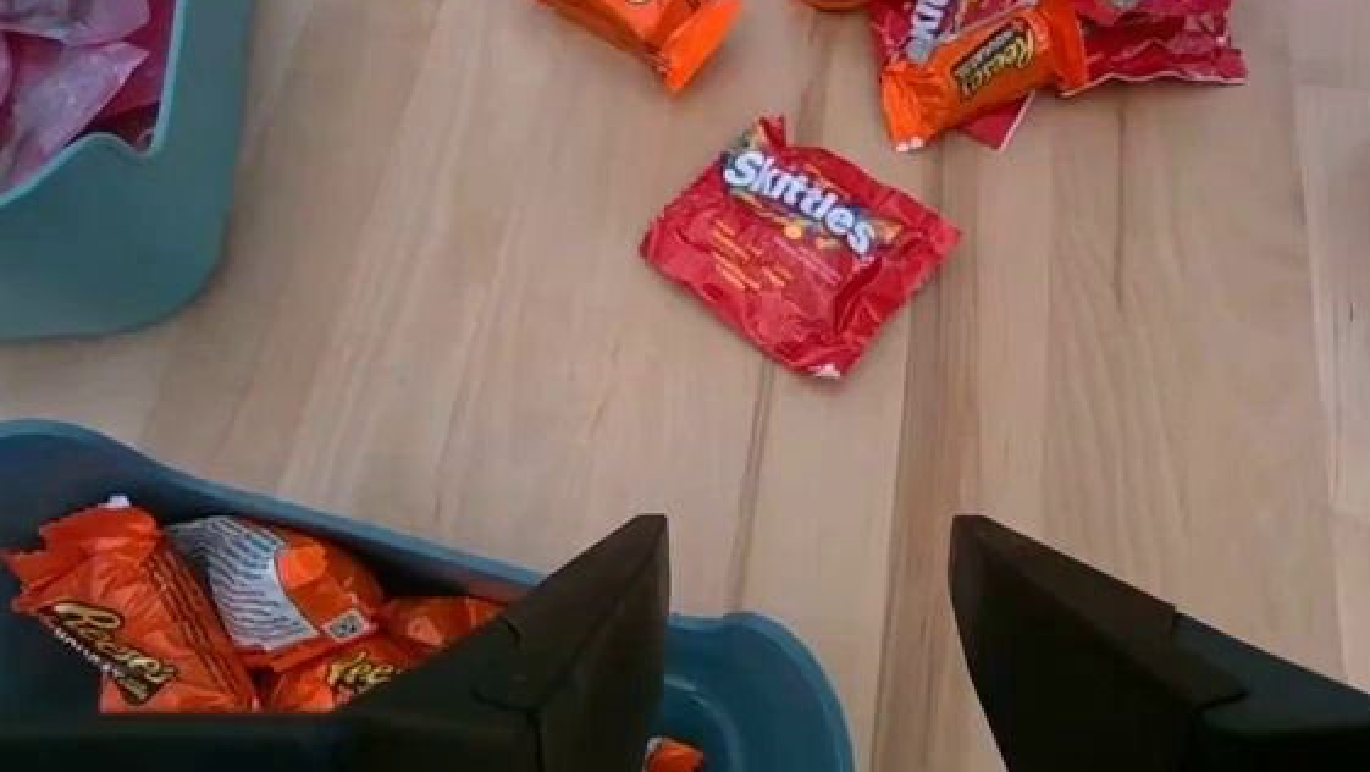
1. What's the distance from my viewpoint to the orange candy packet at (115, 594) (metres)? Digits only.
0.186
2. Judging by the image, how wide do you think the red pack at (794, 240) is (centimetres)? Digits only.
8.1
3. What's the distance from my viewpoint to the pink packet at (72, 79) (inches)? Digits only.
9.8
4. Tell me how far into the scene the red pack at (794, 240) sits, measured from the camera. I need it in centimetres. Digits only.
26.3
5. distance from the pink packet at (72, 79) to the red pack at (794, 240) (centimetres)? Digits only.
23.6
